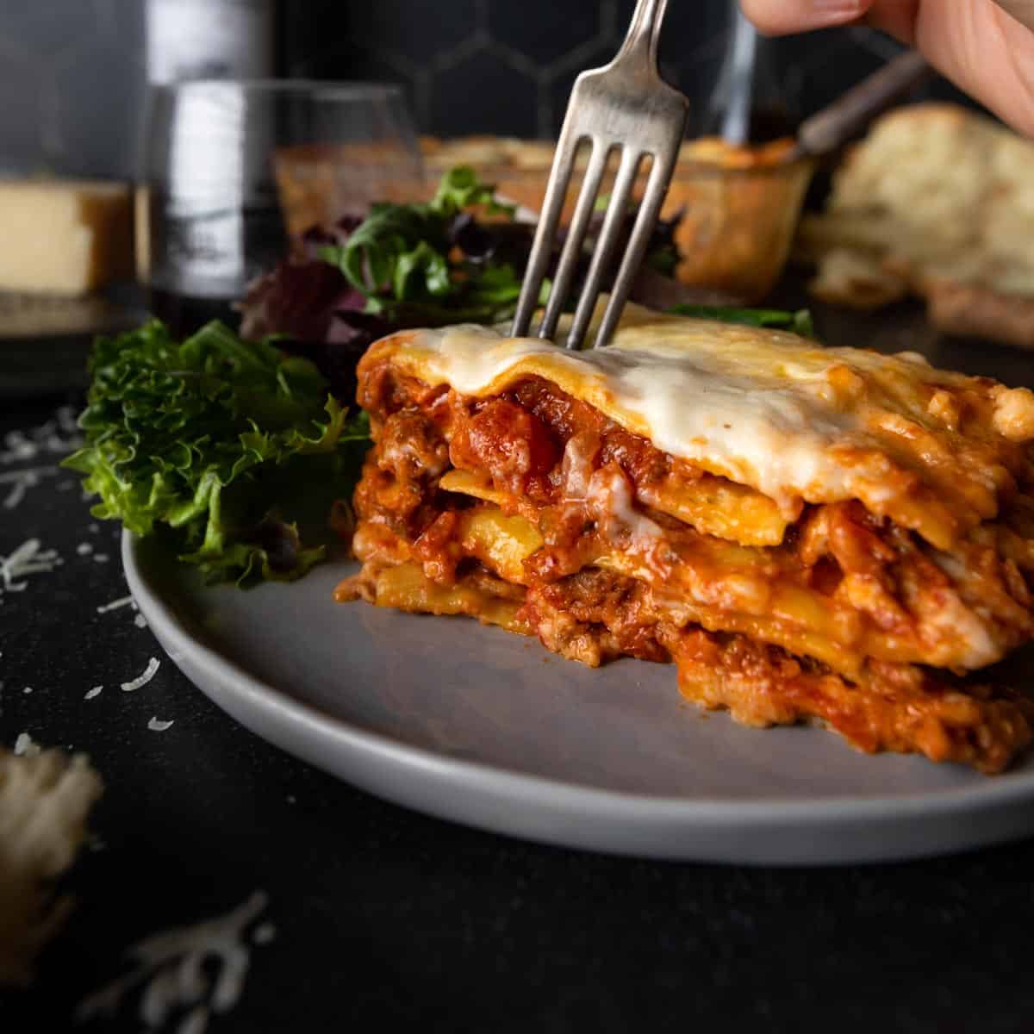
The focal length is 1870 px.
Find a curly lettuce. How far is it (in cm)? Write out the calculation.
Pixel: (215, 449)
Edge pixels: (91, 384), (329, 507)
Apparent size = √((329 − 91)² + (507 − 384)²) = 268 px
Physical size ≈ 6.3 cm
Depth = focal length × physical size / apparent size = 1870 × 6.3 / 268 = 44.0 cm
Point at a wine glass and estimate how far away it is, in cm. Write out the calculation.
Pixel: (258, 179)
Edge pixels: (138, 249), (402, 94)
Apparent size = √((402 − 138)² + (249 − 94)²) = 306 px
Physical size ≈ 9.2 cm
Depth = focal length × physical size / apparent size = 1870 × 9.2 / 306 = 56.2 cm
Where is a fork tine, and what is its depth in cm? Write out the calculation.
Pixel: (546, 227)
Edge pixels: (519, 335), (570, 126)
Apparent size = √((570 − 519)² + (335 − 126)²) = 215 px
Physical size ≈ 4.9 cm
Depth = focal length × physical size / apparent size = 1870 × 4.9 / 215 = 42.6 cm
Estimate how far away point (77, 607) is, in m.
0.430
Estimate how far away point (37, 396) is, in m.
0.619
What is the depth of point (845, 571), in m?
0.354
